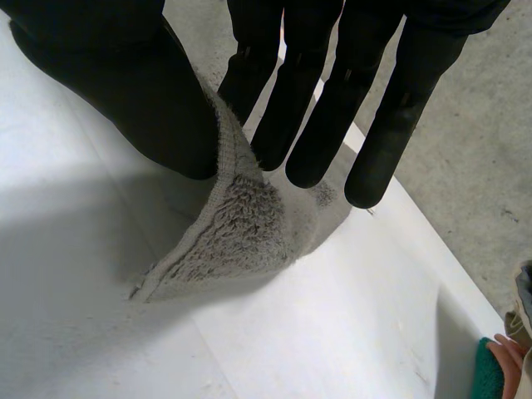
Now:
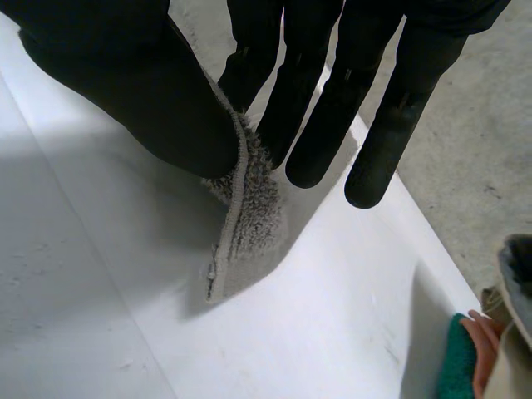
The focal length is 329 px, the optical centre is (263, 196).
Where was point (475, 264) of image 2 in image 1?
[498, 287]
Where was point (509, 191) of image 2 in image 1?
[525, 214]
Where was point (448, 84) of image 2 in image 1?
[455, 115]
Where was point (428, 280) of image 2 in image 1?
[452, 304]
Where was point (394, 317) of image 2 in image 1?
[421, 341]
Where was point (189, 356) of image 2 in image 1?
[252, 376]
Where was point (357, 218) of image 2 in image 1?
[379, 248]
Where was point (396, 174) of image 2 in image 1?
[413, 200]
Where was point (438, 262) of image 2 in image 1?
[460, 286]
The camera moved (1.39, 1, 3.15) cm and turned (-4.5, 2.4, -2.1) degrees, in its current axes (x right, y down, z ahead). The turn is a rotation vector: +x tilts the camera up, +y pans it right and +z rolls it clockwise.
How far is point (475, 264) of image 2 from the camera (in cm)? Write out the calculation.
In image 1: (498, 287)
Lens distortion: small
Corrected for the turn = (498, 287) rotated by (4.5, -2.4, 2.1) degrees = (471, 265)
Shift in x = 471 − 475 = -4 px, too small to triangulate
Estimated depth ≈ 55.0 cm
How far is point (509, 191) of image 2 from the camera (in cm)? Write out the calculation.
In image 1: (525, 214)
Lens distortion: small
Corrected for the turn = (525, 214) rotated by (4.5, -2.4, 2.1) degrees = (502, 197)
Shift in x = 502 − 509 = -7 px, too small to triangulate
Estimated depth ≈ 50.2 cm
